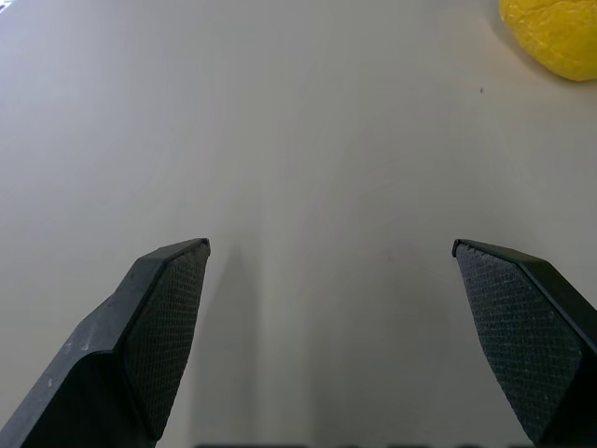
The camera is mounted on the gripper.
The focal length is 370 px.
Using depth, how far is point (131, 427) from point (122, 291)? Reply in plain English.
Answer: The distance is about 0.024 metres.
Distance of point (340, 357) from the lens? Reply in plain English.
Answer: 0.102 metres.
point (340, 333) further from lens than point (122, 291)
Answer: yes
